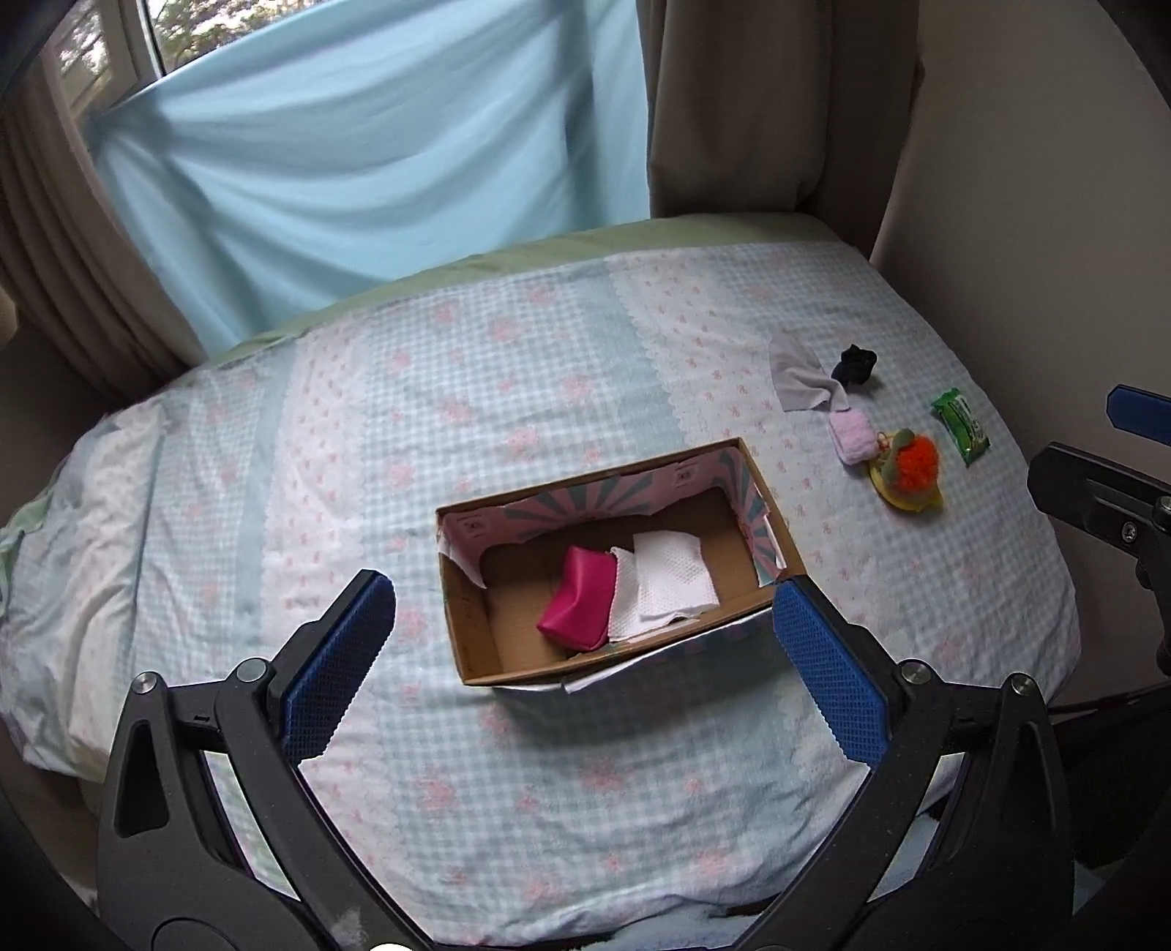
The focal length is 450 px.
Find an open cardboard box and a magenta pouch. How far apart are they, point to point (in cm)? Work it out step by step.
Open cardboard box: at (585, 490), depth ≈ 44.4 cm
Magenta pouch: at (577, 607), depth ≈ 40.9 cm
Offset across the image ≈ 11.0 cm
Depth offset = 44.4 - 40.9 = 3.5 cm
Distance = sqrt(offset across the image^2 + depth offset^2) = sqrt(11.0^2 + 3.5^2) = 11.5 cm
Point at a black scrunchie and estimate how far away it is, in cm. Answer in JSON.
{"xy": [858, 365], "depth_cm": 54.5}
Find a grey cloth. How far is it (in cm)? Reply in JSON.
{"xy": [797, 377], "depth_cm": 58.8}
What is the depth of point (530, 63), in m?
0.654
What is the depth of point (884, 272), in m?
0.862
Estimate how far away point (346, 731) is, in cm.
38.1
